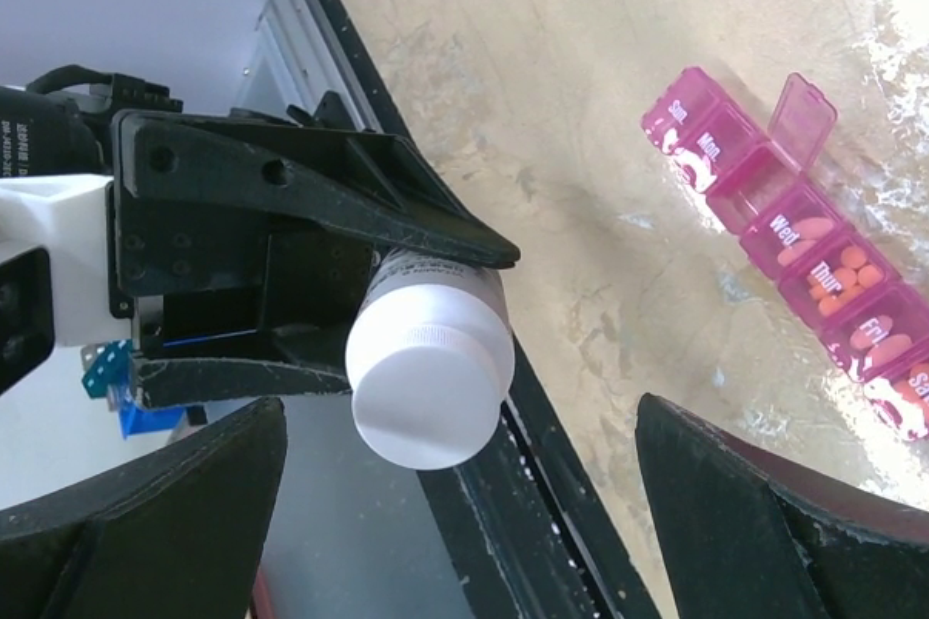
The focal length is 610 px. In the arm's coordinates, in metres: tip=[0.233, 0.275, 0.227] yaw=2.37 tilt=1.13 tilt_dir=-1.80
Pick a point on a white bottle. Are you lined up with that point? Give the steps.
White bottle: pixel (430, 345)
Going straight down, the gripper lands at: (484, 406)
Gap right in the image ≈ -0.007 m
Gap up in the image ≈ 0.016 m
Image right, in the arm's axes = (cos(yaw), sin(yaw)) = (cos(2.37), sin(2.37)) = (-0.717, 0.697)
Image up, in the arm's axes = (-sin(yaw), cos(yaw)) = (-0.697, -0.717)
Move = gap right * image right + gap up * image up = -0.007 * (-0.717, 0.697) + 0.016 * (-0.697, -0.717) = (-0.006, -0.016) m
New position = tip + move = (0.233, 0.275) + (-0.006, -0.016) = (0.227, 0.259) m
Length of the move = sqrt((-0.006)^2 + (-0.016)^2) = 0.017 m
Lined up (within 0.02 m)? 0.017 < 0.02, so yes
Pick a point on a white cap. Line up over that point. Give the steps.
White cap: pixel (427, 391)
Going straight down, the gripper lands at: (484, 406)
Gap right in the image ≈ -0.011 m
Gap up in the image ≈ 0.004 m
Image right, in the arm's axes = (cos(yaw), sin(yaw)) = (cos(2.37), sin(2.37)) = (-0.717, 0.697)
Image up, in the arm's axes = (-sin(yaw), cos(yaw)) = (-0.697, -0.717)
Move = gap right * image right + gap up * image up = -0.011 * (-0.717, 0.697) + 0.004 * (-0.697, -0.717) = (0.005, -0.011) m
New position = tip + move = (0.233, 0.275) + (0.005, -0.011) = (0.238, 0.264) m
Length of the move = sqrt(0.005^2 + (-0.011)^2) = 0.012 m
Already lined up (within 0.02 m)? 0.012 < 0.02, so yes
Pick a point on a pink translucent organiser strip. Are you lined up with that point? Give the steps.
Pink translucent organiser strip: pixel (878, 330)
Going straight down, the gripper lands at: (484, 406)
Gap right in the image ≈ 0.044 m
Gap up in the image ≈ 0.022 m
Image right, in the arm's axes = (cos(yaw), sin(yaw)) = (cos(2.37), sin(2.37)) = (-0.717, 0.697)
Image up, in the arm's axes = (-sin(yaw), cos(yaw)) = (-0.697, -0.717)
Move = gap right * image right + gap up * image up = 0.044 * (-0.717, 0.697) + 0.022 * (-0.697, -0.717) = (-0.047, 0.015) m
New position = tip + move = (0.233, 0.275) + (-0.047, 0.015) = (0.186, 0.290) m
Length of the move = sqrt((-0.047)^2 + 0.015^2) = 0.049 m
Lined up (within 0.02 m)? 0.049 >= 0.02, so no
